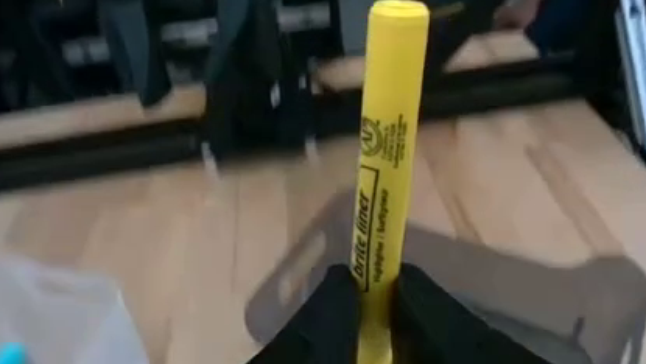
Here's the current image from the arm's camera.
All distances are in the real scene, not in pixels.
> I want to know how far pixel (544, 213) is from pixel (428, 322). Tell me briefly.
The distance from pixel (544, 213) to pixel (428, 322) is 38.3cm.
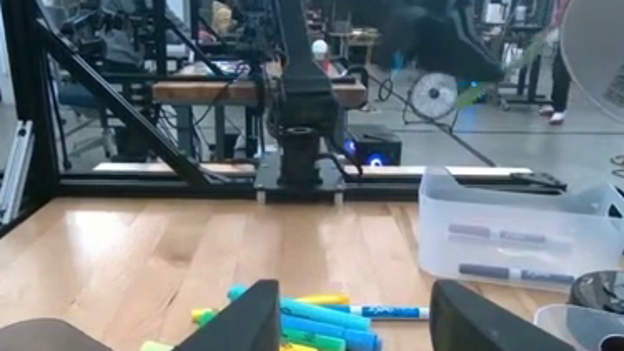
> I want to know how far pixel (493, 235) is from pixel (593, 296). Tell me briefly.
The distance from pixel (493, 235) to pixel (593, 296) is 11.2cm.
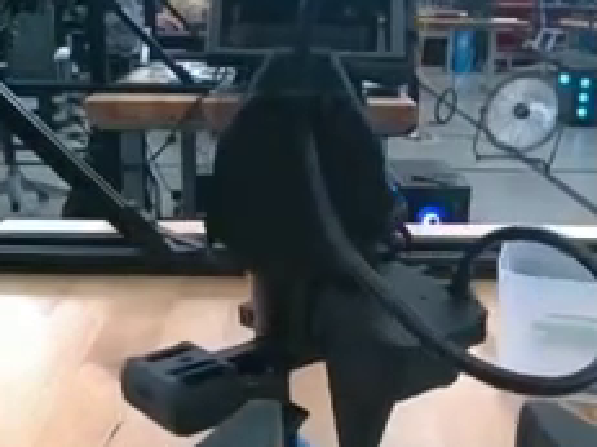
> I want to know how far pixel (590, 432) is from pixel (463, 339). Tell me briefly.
The distance from pixel (590, 432) to pixel (463, 339) is 28.3cm.
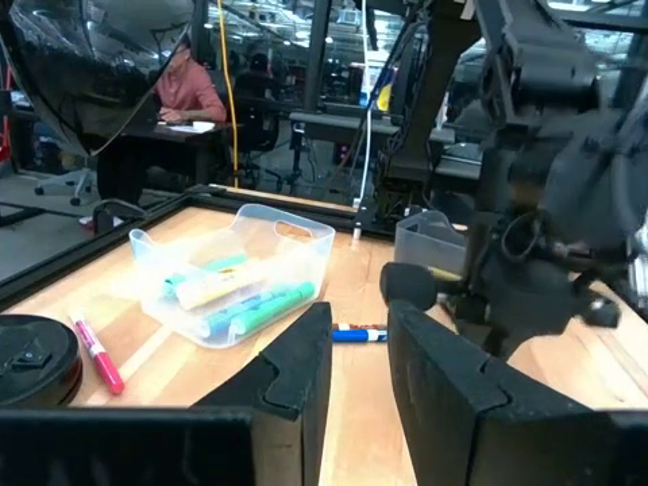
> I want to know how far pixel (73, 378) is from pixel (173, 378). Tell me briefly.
The distance from pixel (73, 378) to pixel (173, 378) is 7.4cm.
